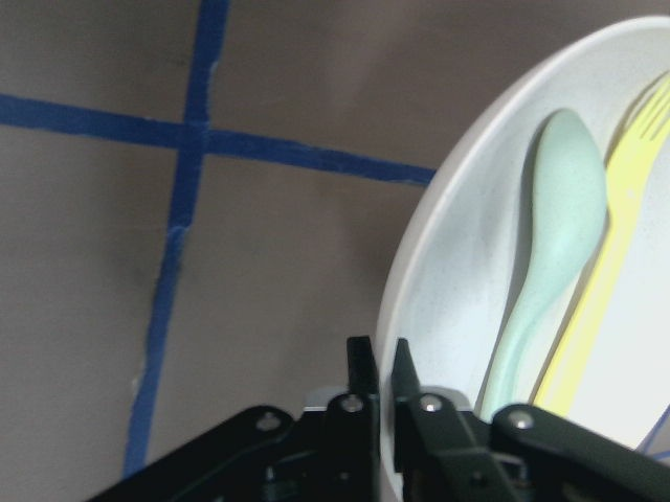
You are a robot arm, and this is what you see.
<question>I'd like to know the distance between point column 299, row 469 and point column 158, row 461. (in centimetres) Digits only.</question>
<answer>3.0</answer>
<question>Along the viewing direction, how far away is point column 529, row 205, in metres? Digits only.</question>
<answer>0.176</answer>
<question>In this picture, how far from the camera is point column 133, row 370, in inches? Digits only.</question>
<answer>8.7</answer>
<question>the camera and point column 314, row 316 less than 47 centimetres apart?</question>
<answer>Yes.</answer>
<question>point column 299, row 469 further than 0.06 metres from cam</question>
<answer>Yes.</answer>
